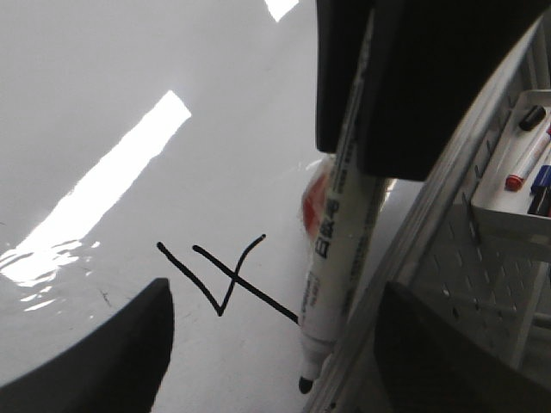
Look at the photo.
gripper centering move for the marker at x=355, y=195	23 mm to the right and 29 mm up
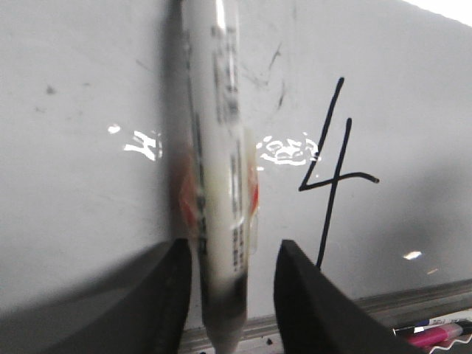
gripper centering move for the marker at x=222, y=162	4 mm to the left and 35 mm up
